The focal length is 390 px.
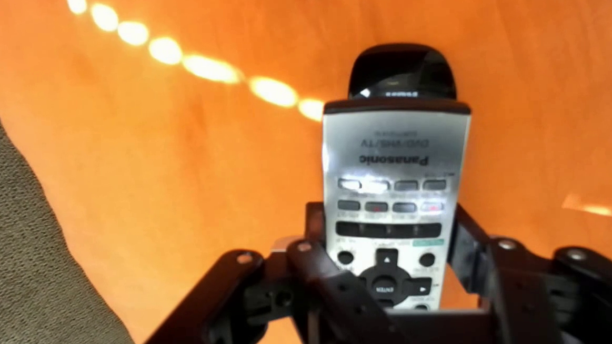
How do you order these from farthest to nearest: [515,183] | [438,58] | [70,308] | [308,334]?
[70,308] → [515,183] → [438,58] → [308,334]

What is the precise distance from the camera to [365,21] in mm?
176

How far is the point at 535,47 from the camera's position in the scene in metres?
0.184

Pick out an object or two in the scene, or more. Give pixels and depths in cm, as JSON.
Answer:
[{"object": "black remote", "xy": [404, 70], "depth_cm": 17.7}, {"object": "grey remote", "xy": [396, 140], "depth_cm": 13.1}]

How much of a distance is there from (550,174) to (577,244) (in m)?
0.053

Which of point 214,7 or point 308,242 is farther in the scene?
point 214,7

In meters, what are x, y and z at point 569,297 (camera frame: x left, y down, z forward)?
(-0.078, 0.037, 0.112)

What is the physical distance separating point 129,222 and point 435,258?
0.173m

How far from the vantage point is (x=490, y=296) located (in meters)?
0.105

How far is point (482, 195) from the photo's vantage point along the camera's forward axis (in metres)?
0.206

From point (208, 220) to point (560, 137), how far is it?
0.195m

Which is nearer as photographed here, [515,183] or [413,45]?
[413,45]

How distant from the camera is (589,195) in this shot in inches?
8.47

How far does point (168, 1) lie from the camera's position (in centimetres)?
17.8

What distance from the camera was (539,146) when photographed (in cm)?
19.8

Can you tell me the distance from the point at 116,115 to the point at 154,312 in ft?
0.468

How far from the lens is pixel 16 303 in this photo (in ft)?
1.008

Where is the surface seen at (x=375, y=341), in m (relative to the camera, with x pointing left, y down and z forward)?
(-0.014, 0.033, 0.075)
